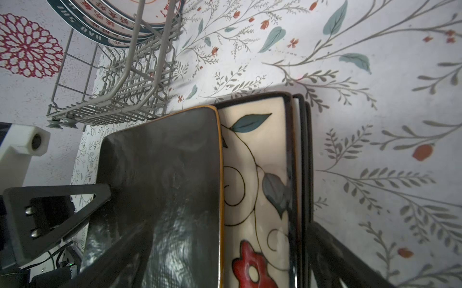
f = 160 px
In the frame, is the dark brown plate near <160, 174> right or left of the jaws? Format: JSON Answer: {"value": "left"}
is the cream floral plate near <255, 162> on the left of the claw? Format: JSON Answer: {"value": false}
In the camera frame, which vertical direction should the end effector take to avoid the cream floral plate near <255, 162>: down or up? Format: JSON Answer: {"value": "down"}
